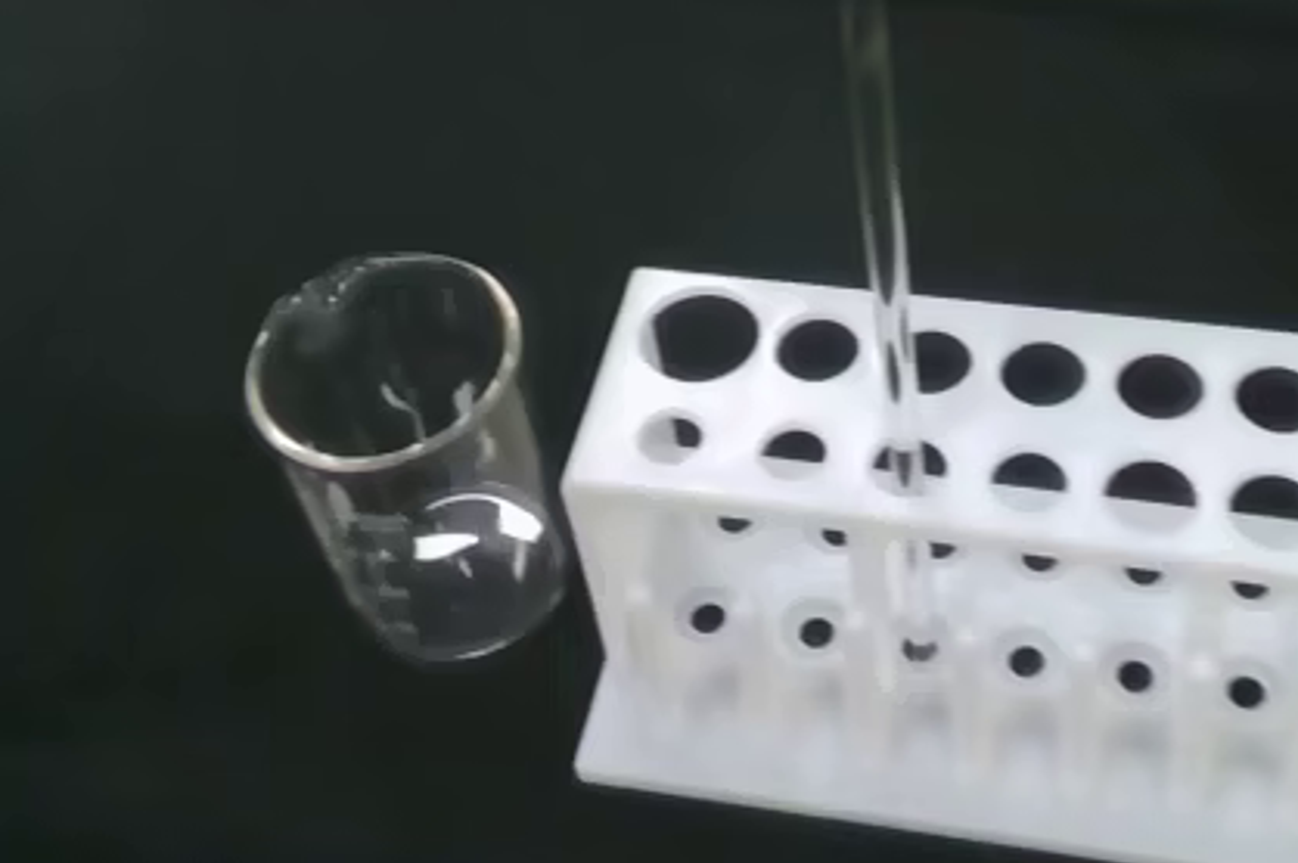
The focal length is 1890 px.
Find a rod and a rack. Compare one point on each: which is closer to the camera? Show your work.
Rod: at (883, 228), depth ≈ 40.1 cm
Rack: at (1057, 585), depth ≈ 52.0 cm
Depths: 40.1 < 52.0
Closer to the camera: rod
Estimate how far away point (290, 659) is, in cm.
52.6
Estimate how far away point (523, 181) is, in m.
0.653
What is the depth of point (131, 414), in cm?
59.1
